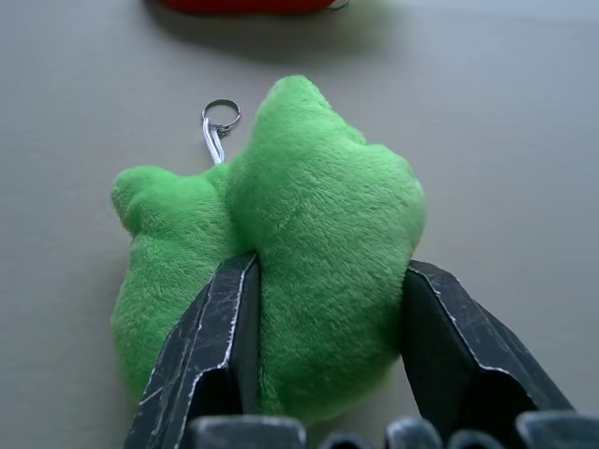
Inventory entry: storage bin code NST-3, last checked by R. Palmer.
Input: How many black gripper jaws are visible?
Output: There are two black gripper jaws.
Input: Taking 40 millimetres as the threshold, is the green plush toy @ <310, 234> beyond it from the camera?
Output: Yes
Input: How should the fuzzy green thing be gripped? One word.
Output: Gently
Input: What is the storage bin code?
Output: NST-3
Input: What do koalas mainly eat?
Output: Eucalyptus leaves
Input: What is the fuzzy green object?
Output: It is a plush toy.
